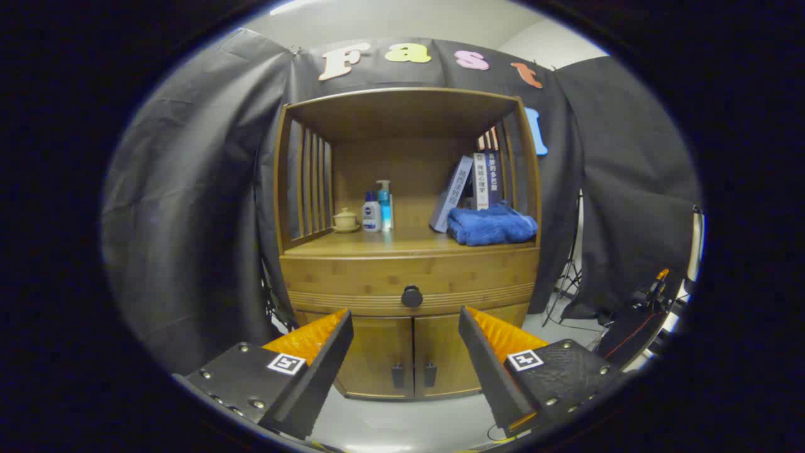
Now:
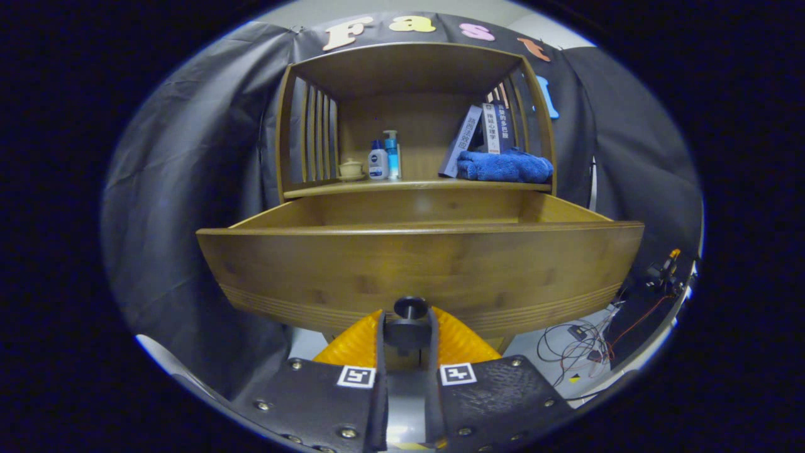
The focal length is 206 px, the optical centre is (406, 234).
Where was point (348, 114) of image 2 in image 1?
[342, 158]
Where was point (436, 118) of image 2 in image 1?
[427, 165]
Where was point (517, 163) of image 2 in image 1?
[503, 228]
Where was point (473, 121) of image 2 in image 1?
[463, 174]
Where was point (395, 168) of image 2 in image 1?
[388, 220]
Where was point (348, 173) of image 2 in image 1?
[343, 225]
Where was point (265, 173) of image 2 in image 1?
[260, 214]
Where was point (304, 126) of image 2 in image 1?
[300, 178]
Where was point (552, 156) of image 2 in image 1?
[538, 214]
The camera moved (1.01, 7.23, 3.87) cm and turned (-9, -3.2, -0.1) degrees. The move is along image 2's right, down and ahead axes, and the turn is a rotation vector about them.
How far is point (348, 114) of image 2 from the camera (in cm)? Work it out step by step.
In image 1: (342, 158)
Lens distortion: too large to triangulate
Estimated depth ~ 58.8 cm
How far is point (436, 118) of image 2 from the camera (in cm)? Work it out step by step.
In image 1: (427, 165)
Lens distortion: too large to triangulate
Estimated depth ~ 58.8 cm
